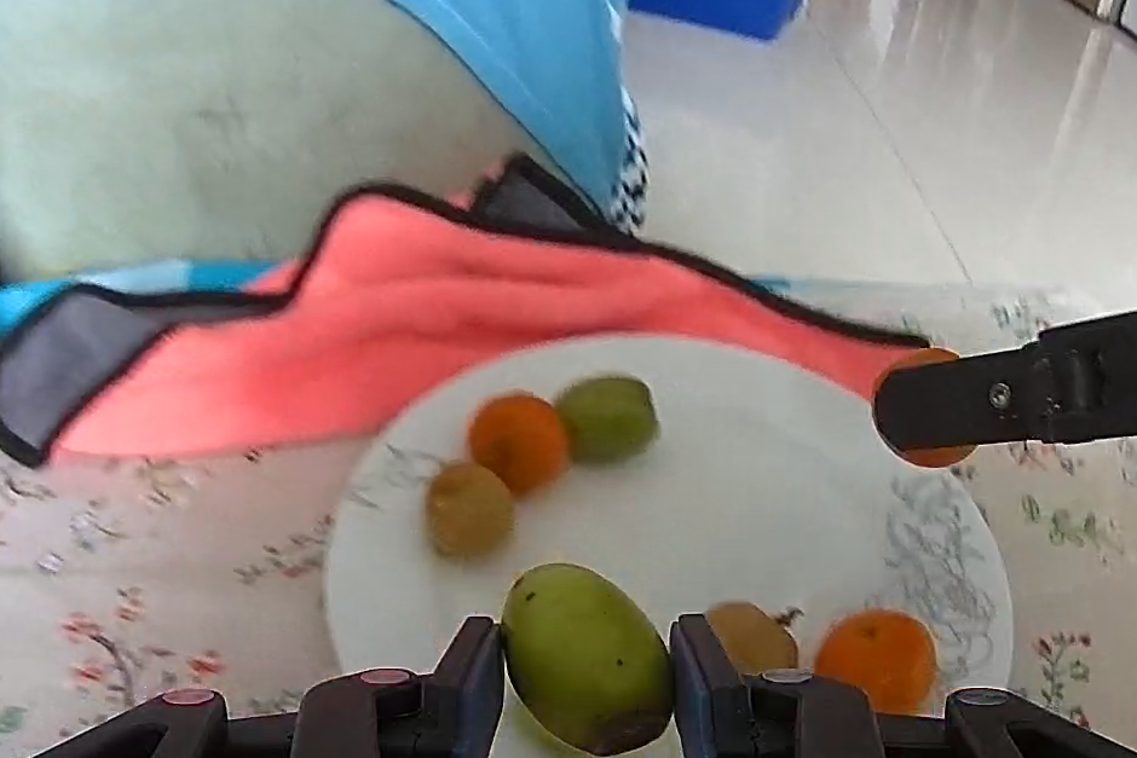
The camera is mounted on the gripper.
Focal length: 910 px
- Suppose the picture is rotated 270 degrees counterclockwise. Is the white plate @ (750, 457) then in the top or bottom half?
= bottom
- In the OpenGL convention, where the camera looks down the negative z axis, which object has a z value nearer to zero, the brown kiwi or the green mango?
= the green mango
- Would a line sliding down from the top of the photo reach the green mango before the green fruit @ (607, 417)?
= no
